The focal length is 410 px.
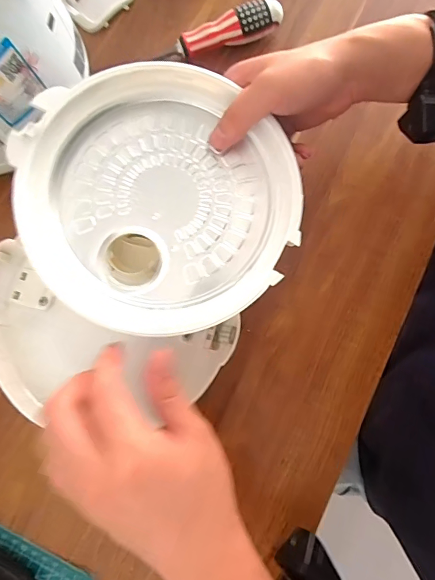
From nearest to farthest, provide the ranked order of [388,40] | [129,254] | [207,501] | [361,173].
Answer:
[207,501], [388,40], [129,254], [361,173]

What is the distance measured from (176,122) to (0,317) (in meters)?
0.227

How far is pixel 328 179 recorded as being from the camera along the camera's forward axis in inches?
16.23

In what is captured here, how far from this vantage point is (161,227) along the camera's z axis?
0.325 m

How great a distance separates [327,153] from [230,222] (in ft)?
0.530

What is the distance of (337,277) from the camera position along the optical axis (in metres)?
0.401

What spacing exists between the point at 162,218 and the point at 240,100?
0.107 m

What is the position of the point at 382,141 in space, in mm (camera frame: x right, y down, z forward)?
(176, -158, 418)

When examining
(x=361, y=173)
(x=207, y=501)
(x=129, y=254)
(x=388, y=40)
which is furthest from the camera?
(x=361, y=173)

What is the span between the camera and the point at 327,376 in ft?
1.268

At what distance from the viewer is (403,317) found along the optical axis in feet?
1.279

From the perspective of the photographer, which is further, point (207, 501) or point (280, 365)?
point (280, 365)

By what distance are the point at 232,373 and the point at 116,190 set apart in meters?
0.193

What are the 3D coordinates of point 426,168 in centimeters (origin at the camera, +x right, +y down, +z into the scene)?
(22.0, -12.8, 41.2)

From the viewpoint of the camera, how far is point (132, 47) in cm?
46.3

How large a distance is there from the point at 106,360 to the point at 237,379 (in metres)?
0.147

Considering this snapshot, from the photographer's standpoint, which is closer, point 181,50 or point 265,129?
point 265,129

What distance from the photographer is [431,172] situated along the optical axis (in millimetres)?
411

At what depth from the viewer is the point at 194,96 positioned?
1.046 feet

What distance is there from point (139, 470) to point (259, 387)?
0.560 feet

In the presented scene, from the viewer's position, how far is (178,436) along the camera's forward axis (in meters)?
0.254

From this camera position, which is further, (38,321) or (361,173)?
(361,173)

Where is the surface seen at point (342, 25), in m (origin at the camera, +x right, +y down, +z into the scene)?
(0.145, -0.307, 0.448)
